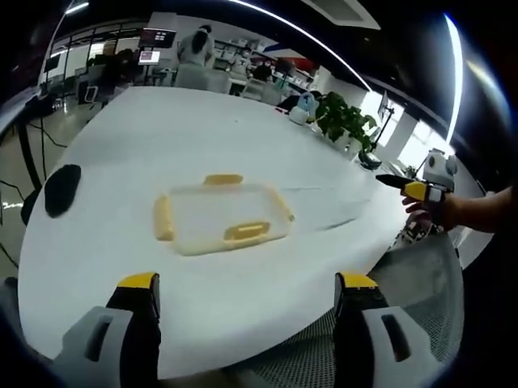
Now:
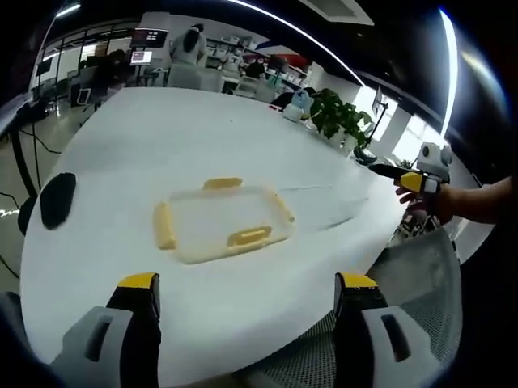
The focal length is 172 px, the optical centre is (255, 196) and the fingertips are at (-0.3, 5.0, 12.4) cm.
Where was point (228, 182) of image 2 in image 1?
[229, 178]
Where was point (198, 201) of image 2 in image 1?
[198, 196]
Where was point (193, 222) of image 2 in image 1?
[192, 215]
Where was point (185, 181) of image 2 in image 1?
[186, 177]
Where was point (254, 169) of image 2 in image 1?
[257, 168]
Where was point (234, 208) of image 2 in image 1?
[233, 204]
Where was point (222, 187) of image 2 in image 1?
[223, 184]
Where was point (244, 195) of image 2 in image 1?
[244, 192]
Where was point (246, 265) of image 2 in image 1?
[242, 260]
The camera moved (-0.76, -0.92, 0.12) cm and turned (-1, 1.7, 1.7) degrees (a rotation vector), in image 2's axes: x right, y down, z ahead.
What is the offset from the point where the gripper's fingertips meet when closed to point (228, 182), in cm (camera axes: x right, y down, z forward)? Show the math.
Match in image 1: (229, 178)
Lens distortion: small
Without the rotation = (229, 178) rotated by (1, -1.7, -1.7) degrees = (223, 176)
Shift in y = 176 - 182 = -6 px, too small to triangulate
Depth by eye ≈ 26.2 cm
Right of the camera = (x - centre x) · depth / focal length = (228 - 255) · 26.2 / 172 = -4.1 cm
Down from the camera = (y - centre y) · depth / focal length = (182 - 196) · 26.2 / 172 = -2.1 cm
Offset = (right, down, depth) - fingertips = (-4.1, -2.1, 26.2) - (-0.3, 5.0, 12.4) = (-3.8, -7.1, 13.8) cm
Between the fingers? no
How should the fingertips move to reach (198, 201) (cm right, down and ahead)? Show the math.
Match in image 1: (198, 196)
Lens distortion: small
Without the rotation = (198, 196) rotated by (1, -1.7, -1.7) degrees = (192, 195)
Shift in x = 192 - 198 = -6 px, too small to triangulate
Depth by eye ≈ 23.9 cm
Right of the camera ≈ -8.2 cm
Down from the camera ≈ 0.8 cm
Offset = (right, down, depth) - fingertips = (-8.2, 0.8, 23.9) - (-0.3, 5.0, 12.4) = (-7.9, -4.2, 11.5) cm
Between the fingers? no
